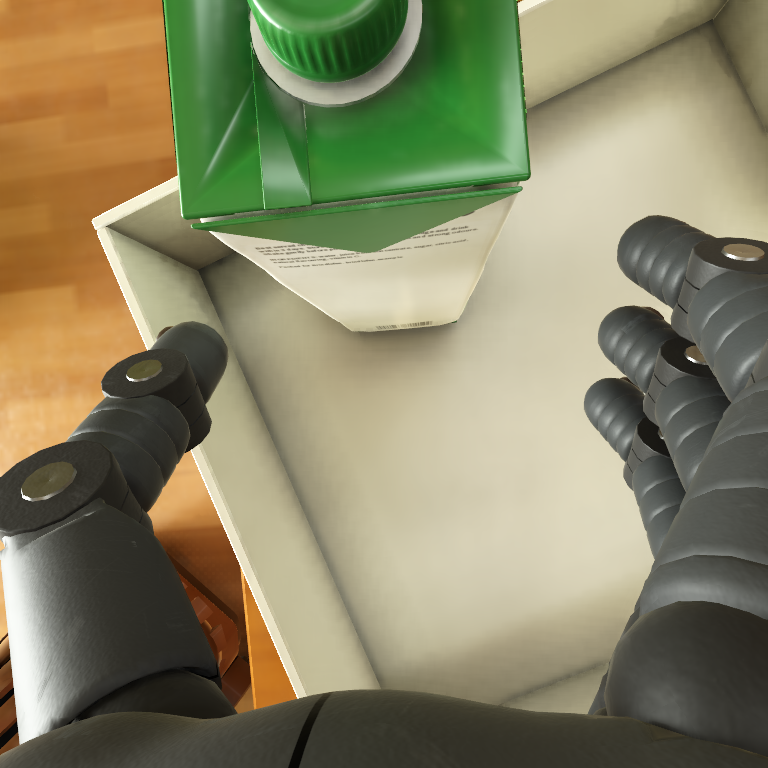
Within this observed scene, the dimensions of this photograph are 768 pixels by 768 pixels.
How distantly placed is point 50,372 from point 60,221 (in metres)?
0.346

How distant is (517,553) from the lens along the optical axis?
30.8 centimetres

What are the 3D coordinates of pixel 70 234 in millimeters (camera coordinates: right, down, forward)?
(-715, -341, 1136)

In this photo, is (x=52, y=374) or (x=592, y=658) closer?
(x=592, y=658)

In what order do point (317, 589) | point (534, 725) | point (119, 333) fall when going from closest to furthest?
point (534, 725), point (317, 589), point (119, 333)

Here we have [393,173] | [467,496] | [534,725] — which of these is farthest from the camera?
[467,496]

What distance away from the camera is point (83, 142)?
3.714 feet

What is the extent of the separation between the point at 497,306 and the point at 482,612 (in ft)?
0.625

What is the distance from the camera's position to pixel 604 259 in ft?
0.993

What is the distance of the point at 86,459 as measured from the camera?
0.092m

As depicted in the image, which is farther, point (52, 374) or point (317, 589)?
point (52, 374)

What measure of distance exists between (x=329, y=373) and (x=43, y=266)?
1142 millimetres

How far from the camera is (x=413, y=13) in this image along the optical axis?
0.090 m

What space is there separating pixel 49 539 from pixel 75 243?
50.78 inches

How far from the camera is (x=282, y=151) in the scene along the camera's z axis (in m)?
0.093

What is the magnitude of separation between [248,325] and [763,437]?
11.81 inches

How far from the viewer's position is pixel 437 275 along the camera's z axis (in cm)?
16.0

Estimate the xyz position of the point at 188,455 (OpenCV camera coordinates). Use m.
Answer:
(-0.437, 0.160, 1.113)

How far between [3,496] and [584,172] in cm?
32.4

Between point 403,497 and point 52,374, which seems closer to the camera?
point 403,497

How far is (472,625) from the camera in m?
0.310

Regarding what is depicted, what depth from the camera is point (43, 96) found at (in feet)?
3.741

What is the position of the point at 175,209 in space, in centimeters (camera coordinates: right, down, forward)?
(-10.2, -8.6, 24.4)
